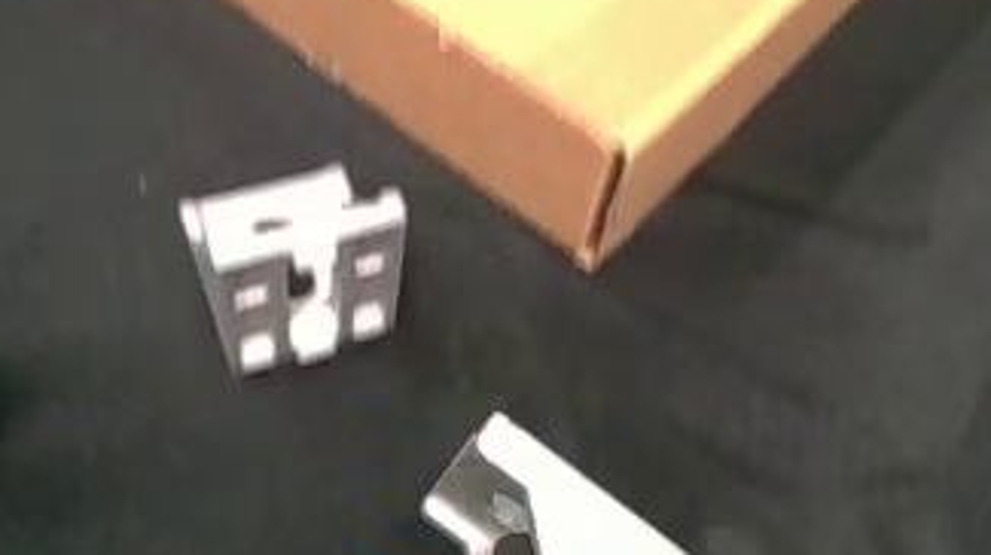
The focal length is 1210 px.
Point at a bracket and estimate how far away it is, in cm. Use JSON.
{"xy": [297, 257], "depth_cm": 21.0}
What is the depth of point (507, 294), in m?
0.256
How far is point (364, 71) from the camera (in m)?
0.274
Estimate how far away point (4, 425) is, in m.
0.221
